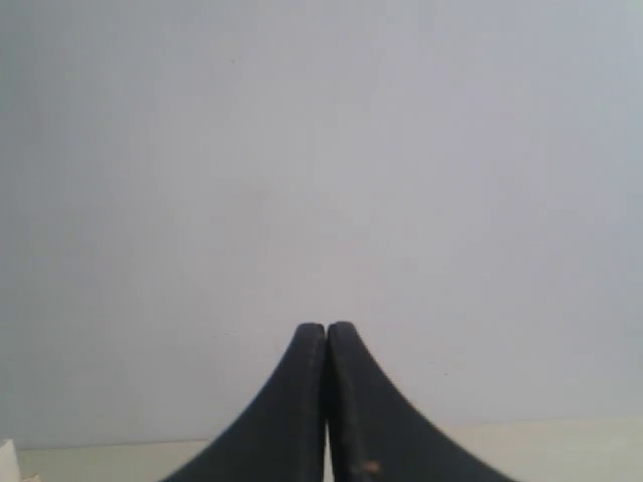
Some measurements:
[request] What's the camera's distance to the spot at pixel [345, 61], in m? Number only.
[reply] 0.595
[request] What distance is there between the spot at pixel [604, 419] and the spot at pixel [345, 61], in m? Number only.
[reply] 0.569
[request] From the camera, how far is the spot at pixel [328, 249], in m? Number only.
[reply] 0.652
